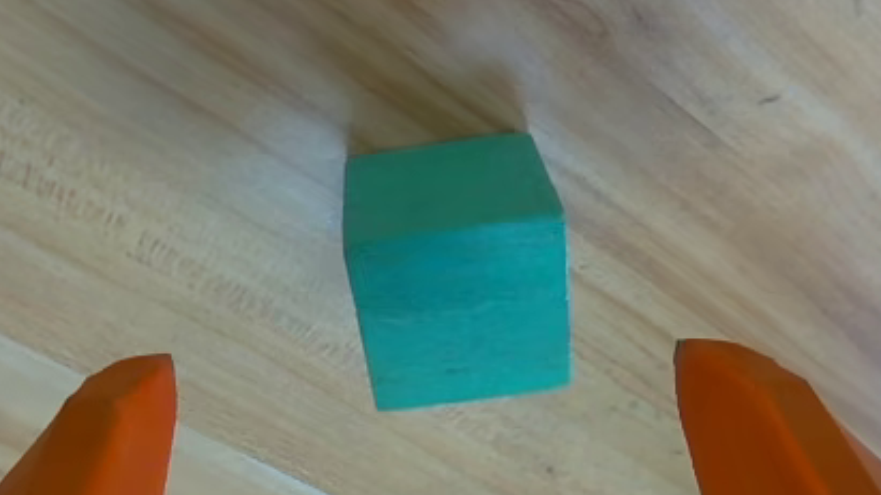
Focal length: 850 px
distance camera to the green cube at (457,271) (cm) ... 15.5
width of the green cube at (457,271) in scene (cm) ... 4.0
